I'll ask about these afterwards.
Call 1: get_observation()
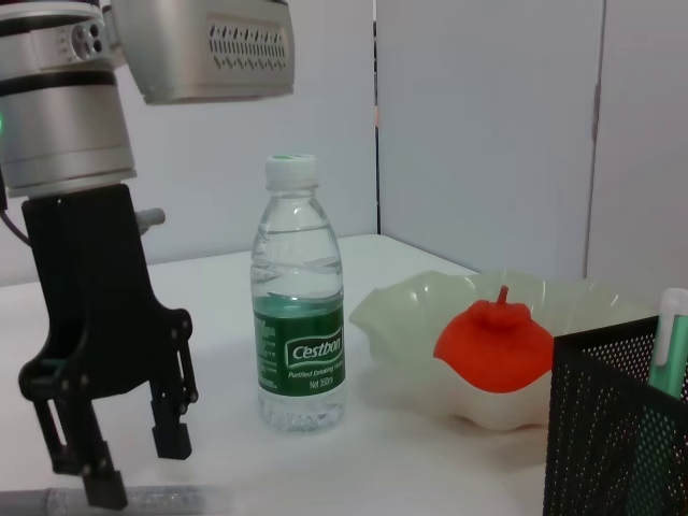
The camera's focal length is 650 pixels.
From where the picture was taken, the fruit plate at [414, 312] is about 21.3 inches away.
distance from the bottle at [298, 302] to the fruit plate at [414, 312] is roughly 6.5 inches
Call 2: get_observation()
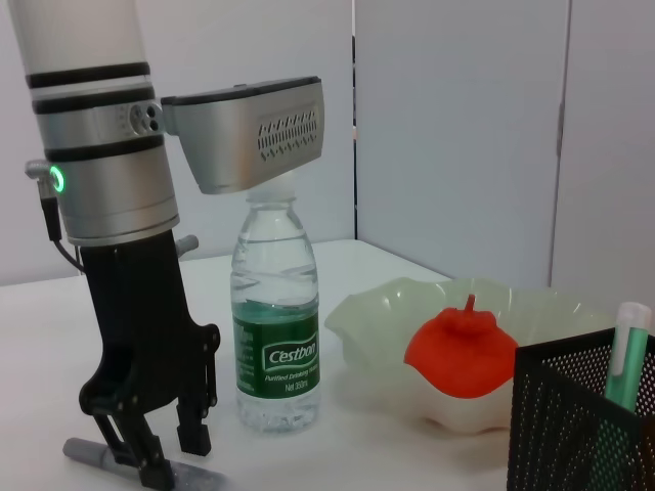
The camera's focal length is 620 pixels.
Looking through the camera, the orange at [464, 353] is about 16.8 inches away.
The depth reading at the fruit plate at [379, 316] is 21.1 inches.
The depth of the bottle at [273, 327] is 15.8 inches.
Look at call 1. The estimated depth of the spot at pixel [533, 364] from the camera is 16.4 inches.
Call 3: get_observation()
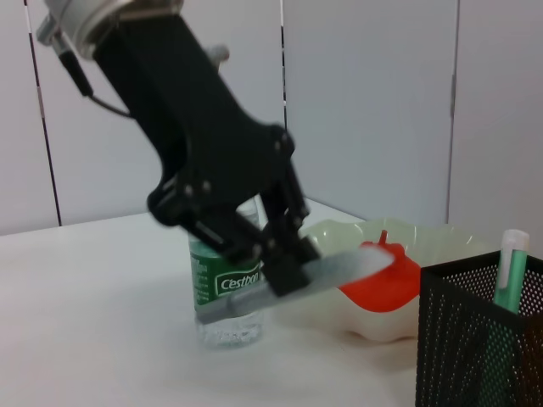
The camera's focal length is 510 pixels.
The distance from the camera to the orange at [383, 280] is 17.1 inches.
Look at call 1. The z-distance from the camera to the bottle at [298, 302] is 15.8 inches.
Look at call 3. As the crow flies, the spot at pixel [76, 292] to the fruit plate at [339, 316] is 11.7 inches.
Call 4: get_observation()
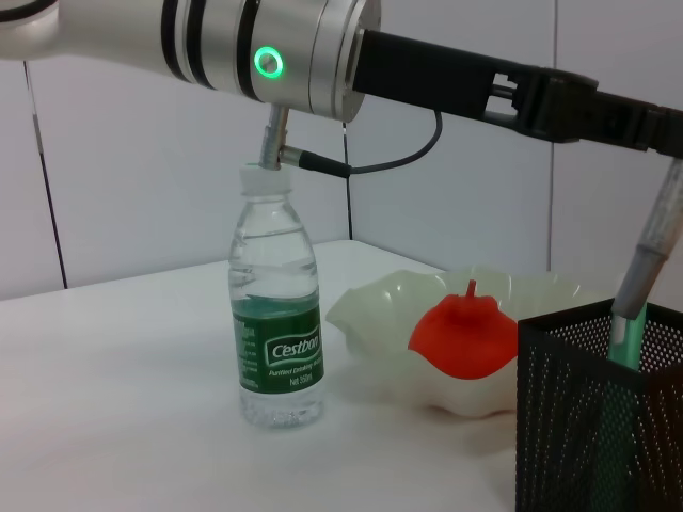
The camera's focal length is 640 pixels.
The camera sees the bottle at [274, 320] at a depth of 16.3 inches.
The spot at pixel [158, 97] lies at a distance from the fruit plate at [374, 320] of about 17.5 inches.
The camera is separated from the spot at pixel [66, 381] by 21.1 inches.
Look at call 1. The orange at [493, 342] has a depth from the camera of 16.9 inches.
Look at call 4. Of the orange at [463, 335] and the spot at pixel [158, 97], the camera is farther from the spot at pixel [158, 97].
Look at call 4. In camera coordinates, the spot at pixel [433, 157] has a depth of 30.0 inches.
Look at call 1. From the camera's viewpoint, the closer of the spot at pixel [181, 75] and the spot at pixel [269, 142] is the spot at pixel [181, 75].
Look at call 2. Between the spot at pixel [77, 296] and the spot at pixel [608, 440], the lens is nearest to the spot at pixel [608, 440].
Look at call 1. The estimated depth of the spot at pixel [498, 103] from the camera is 26.8 inches.
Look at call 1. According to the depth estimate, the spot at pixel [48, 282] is 11.2 inches from the camera.
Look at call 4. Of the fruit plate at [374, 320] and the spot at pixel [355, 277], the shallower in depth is the fruit plate at [374, 320].
